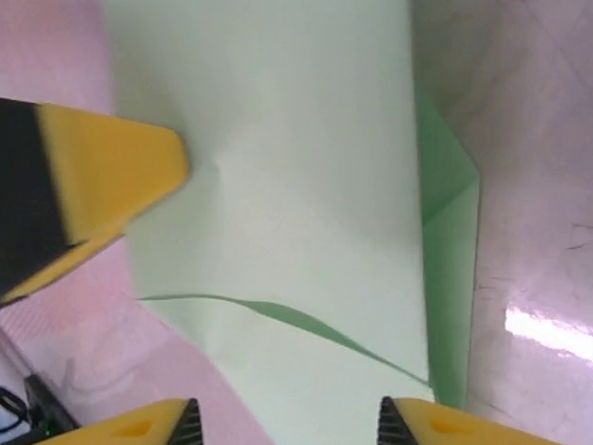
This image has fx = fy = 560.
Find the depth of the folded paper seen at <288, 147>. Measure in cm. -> 14.4
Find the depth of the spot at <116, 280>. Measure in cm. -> 30.1
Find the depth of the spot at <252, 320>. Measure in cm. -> 17.0
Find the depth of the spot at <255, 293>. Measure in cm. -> 16.5
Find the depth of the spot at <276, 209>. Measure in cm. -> 15.2
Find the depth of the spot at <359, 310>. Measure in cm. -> 14.8
